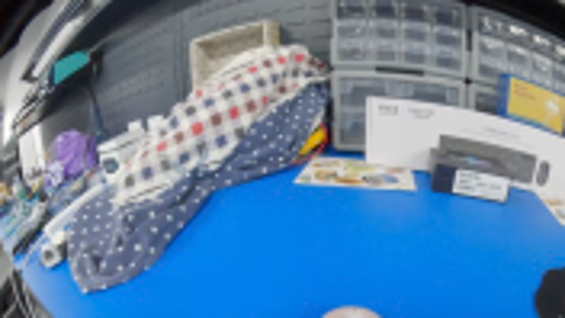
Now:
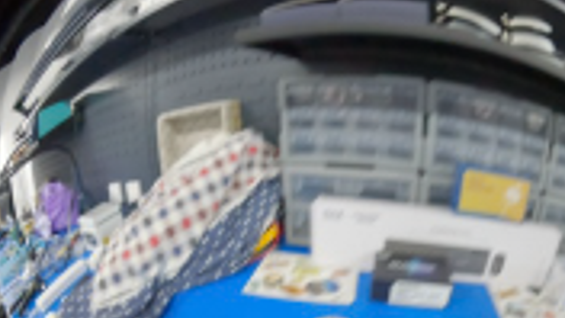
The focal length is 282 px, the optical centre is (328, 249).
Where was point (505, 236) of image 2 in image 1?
[549, 145]
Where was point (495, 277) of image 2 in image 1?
[541, 187]
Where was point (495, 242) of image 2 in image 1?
[541, 150]
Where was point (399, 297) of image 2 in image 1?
[462, 185]
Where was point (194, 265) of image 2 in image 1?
[238, 157]
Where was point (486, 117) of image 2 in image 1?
[521, 40]
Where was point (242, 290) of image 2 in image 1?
[292, 182]
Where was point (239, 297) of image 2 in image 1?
[288, 189]
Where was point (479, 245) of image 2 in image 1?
[527, 150]
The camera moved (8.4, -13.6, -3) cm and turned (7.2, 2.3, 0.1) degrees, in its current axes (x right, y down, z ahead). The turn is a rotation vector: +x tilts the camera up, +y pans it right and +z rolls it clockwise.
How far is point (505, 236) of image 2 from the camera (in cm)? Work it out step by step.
Match in image 1: (549, 145)
Lens distortion: too large to triangulate
Depth ≈ 48.0 cm
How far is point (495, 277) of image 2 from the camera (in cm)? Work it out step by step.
Match in image 1: (541, 187)
Lens distortion: too large to triangulate
Depth ≈ 52.7 cm
